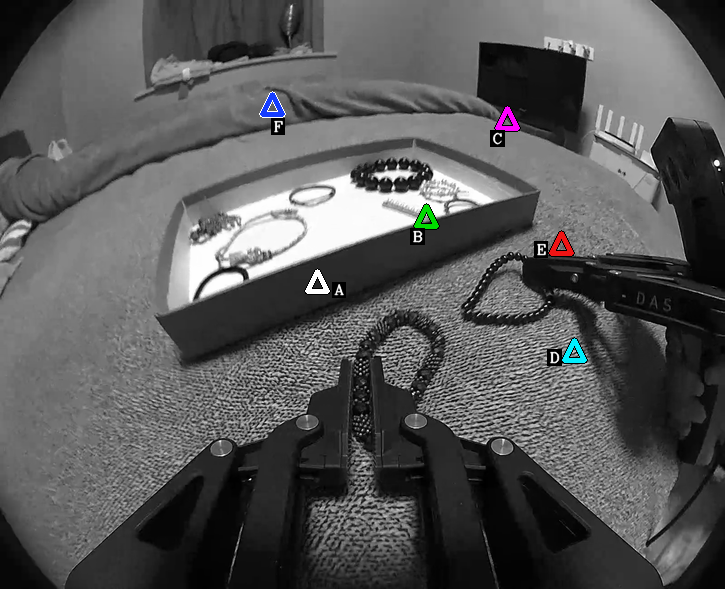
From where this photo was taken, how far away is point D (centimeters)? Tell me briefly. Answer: Around 12.0 centimetres.
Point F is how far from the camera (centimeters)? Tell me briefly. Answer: 57.4 centimetres or so.
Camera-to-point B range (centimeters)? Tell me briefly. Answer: About 22.4 centimetres from the camera.
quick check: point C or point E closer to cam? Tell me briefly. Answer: point E
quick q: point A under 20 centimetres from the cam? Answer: yes
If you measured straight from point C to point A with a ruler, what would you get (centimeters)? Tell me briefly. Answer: Roughly 168.3 centimetres.
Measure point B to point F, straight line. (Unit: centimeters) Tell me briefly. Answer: 63.1 centimetres
